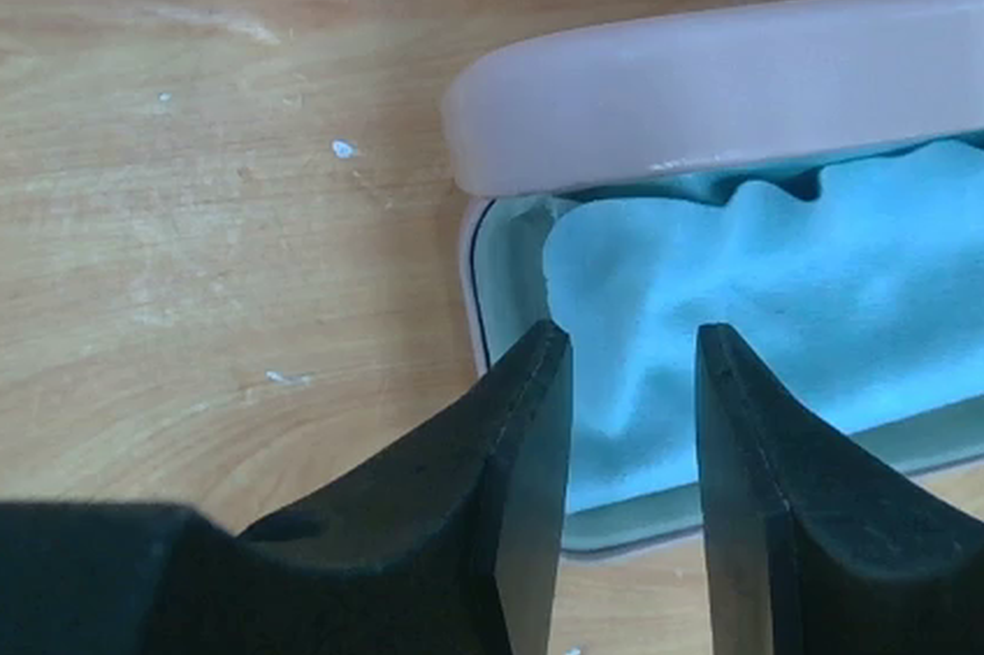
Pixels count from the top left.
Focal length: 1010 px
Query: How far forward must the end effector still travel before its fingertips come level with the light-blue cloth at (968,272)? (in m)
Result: 0.033 metres.
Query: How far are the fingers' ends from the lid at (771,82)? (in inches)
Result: roughly 2.6 inches
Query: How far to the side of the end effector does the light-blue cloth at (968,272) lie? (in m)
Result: About 0.063 metres to the right, I think.
